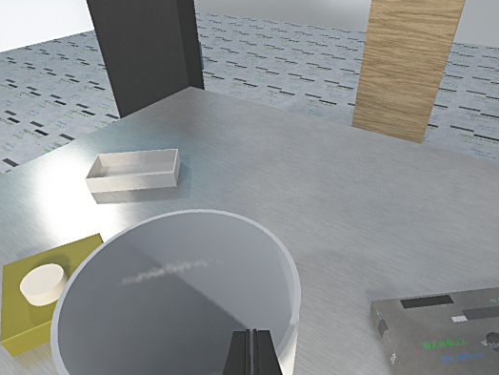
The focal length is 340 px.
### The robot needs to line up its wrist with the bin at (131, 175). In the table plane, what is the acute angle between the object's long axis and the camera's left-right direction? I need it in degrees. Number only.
4

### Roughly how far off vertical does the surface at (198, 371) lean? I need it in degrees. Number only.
4

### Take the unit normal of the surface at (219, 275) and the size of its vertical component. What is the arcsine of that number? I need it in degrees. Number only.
1

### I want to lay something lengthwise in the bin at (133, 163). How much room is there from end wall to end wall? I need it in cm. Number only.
10.9

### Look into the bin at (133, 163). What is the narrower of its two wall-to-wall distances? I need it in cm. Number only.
5.8

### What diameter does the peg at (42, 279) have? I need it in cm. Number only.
3.3

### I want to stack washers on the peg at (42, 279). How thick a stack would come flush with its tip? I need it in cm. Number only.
1.4

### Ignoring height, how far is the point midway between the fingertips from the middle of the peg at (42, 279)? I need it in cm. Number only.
23.0

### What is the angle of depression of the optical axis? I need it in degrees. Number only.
37

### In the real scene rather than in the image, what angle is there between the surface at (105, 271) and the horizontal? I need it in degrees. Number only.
90

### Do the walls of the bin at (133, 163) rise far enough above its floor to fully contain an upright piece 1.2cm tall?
yep

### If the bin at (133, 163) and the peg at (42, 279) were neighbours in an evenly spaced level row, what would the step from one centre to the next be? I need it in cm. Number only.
20.5

